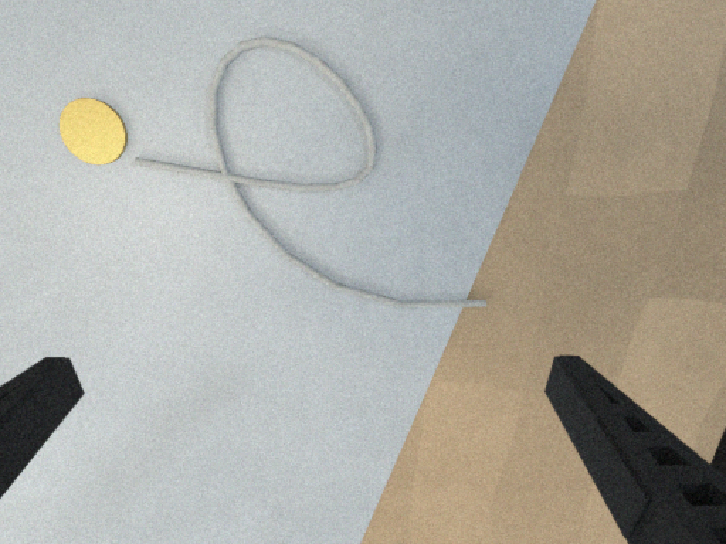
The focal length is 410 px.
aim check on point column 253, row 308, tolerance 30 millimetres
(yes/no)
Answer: no
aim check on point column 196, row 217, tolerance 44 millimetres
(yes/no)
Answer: no
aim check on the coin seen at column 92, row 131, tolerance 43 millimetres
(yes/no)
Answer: no
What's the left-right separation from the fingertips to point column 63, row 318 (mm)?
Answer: left: 126 millimetres
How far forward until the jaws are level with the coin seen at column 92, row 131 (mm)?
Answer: 99 millimetres
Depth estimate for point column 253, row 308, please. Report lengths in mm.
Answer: 192 millimetres
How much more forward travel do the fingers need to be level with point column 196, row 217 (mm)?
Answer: 97 millimetres
